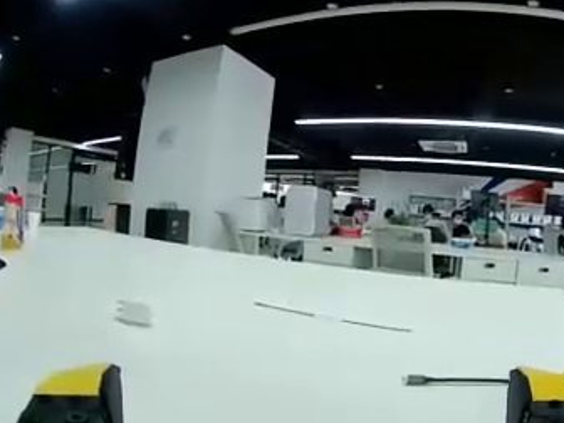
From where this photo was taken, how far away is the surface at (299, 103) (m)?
roughly 5.16m
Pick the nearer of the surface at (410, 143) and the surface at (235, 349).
the surface at (235, 349)
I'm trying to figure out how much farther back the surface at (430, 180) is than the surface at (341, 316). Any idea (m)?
roughly 4.75m
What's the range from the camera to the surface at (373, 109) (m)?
roughly 5.04m
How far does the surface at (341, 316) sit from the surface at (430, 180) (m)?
roughly 5.32m
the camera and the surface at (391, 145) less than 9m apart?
yes
